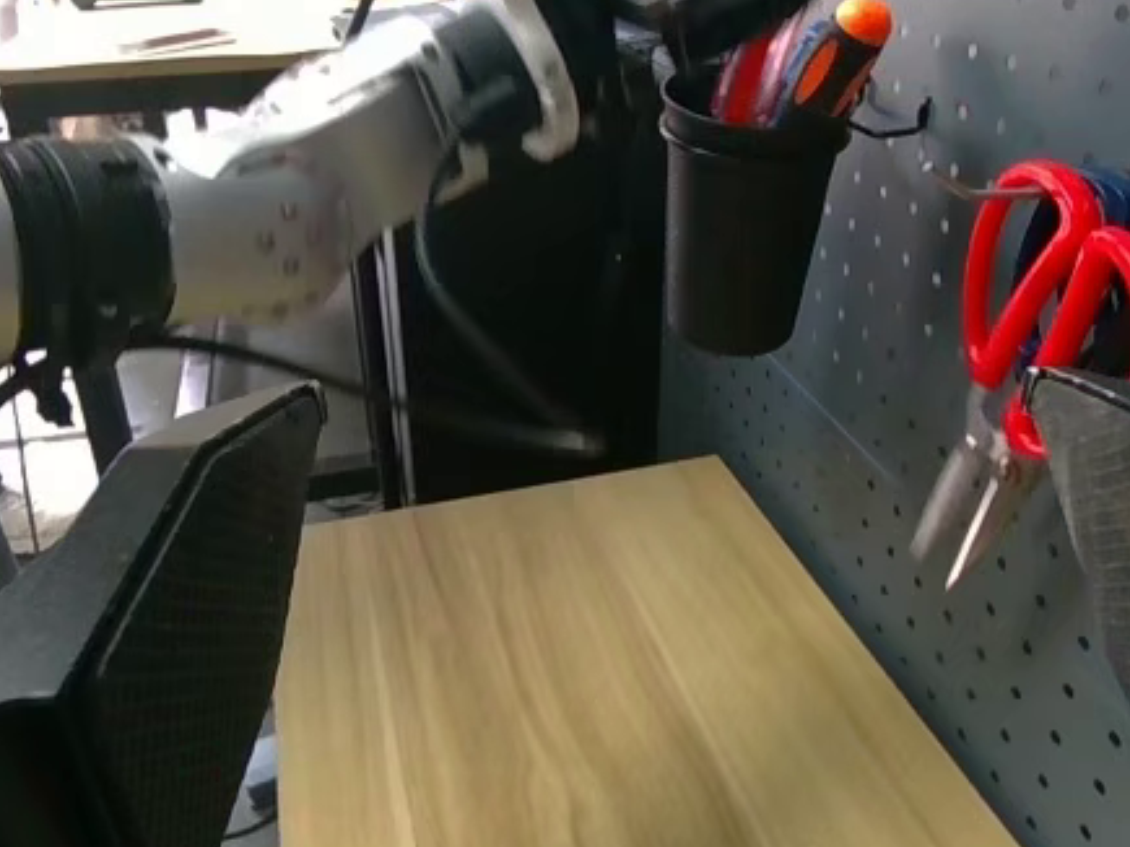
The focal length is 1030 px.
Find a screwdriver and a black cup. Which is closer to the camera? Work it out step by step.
Screwdriver: at (840, 58), depth ~ 37.2 cm
Black cup: at (746, 183), depth ~ 41.1 cm
Compare the depths: 37.2 < 41.1
Closer to the camera: screwdriver
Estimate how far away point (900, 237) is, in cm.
45.0
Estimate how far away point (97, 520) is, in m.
0.07
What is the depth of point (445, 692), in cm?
49.0
